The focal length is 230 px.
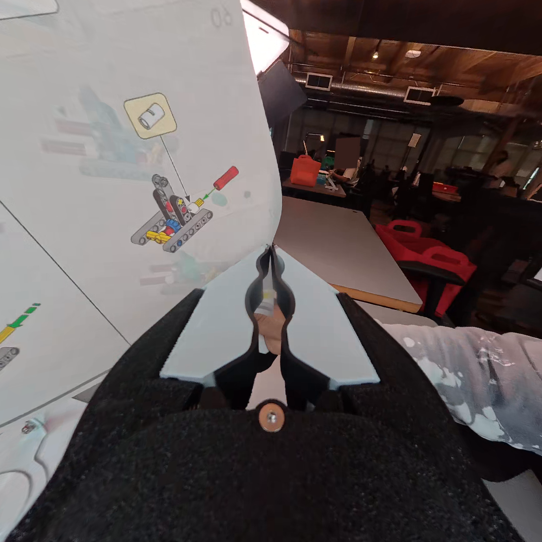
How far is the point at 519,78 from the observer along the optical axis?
180.89 inches

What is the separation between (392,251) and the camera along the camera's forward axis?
1.073m

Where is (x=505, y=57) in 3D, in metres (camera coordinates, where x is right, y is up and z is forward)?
(4.605, 4.184, 4.462)

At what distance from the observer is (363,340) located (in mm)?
75

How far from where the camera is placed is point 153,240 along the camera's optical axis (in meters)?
0.123

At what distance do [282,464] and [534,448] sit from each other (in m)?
0.401

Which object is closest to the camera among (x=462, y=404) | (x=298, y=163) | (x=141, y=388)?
(x=141, y=388)

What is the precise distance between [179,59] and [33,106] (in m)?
0.064

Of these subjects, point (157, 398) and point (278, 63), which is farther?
point (278, 63)

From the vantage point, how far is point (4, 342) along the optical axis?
10.7 centimetres

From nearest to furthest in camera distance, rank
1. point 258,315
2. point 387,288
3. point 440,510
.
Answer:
point 440,510 < point 258,315 < point 387,288

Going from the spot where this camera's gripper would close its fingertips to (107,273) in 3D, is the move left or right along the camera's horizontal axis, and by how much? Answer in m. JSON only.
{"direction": "left", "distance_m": 0.085}

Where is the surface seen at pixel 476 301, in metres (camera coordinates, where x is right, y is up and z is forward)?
(0.868, -0.128, 0.963)

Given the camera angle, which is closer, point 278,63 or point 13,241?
point 13,241

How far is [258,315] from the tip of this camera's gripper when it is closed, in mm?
62

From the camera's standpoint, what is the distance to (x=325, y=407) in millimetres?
57

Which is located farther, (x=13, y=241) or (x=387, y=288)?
(x=387, y=288)

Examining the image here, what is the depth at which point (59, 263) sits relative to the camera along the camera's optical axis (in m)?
0.109

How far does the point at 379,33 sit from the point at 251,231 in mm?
4041

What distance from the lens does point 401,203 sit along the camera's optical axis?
442.6 cm

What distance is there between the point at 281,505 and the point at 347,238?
1108 mm

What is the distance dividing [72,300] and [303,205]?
1538 millimetres

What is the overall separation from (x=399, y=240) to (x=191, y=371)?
1375mm

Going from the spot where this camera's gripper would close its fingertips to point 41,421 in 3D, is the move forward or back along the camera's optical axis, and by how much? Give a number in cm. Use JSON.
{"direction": "forward", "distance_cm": 13.6}

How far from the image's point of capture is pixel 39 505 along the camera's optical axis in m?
0.042

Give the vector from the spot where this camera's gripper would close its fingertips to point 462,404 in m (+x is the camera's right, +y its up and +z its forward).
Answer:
(0.234, -0.178, 0.125)

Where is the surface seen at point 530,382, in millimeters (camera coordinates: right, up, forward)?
(289, -125, 253)
